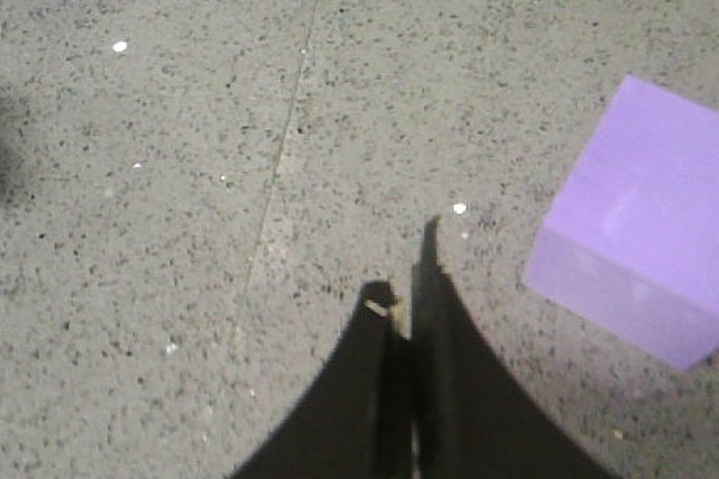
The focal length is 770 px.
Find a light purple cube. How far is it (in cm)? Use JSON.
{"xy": [668, 217], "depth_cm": 21.9}
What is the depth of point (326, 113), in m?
0.310
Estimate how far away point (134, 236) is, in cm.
28.9
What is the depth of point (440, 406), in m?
0.079
